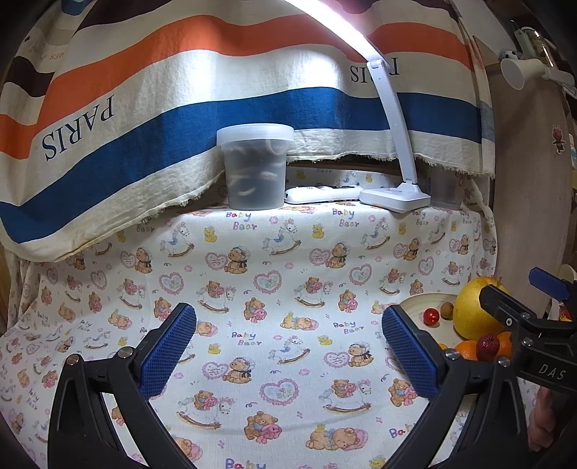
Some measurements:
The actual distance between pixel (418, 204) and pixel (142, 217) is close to 0.380 metres.
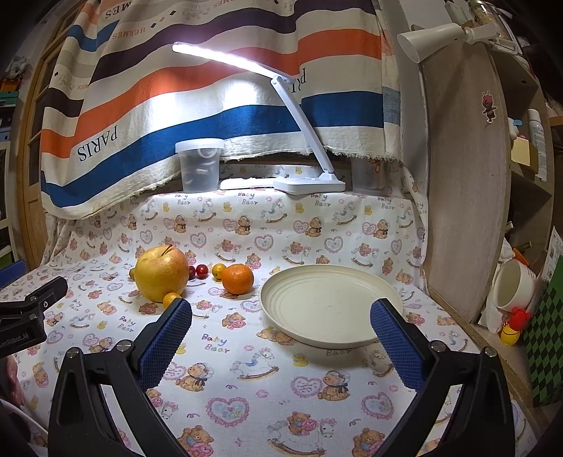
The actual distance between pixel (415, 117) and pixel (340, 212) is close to 0.282 metres.
